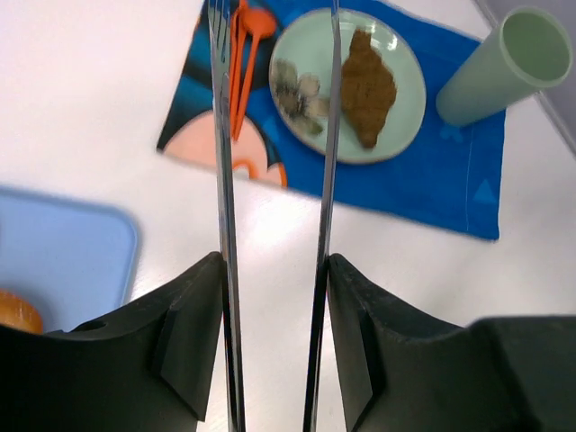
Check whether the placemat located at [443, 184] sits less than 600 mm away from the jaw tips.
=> yes
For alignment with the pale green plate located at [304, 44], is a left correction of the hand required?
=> no
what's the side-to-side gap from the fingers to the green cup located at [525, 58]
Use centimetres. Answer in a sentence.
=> The sideways correction needed to align the end effector with the green cup located at [525, 58] is 27.5 cm right.
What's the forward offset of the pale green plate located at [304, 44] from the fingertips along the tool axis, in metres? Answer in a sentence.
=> Depth-wise, along the approach, the pale green plate located at [304, 44] lies in front of the fingers by 0.350 m.
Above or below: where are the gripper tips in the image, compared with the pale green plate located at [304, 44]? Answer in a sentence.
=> The gripper tips appear below the pale green plate located at [304, 44] in the image.
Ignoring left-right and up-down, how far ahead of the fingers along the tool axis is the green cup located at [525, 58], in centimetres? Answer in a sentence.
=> The approach depth from the fingertips to the green cup located at [525, 58] is about 31.2 cm.
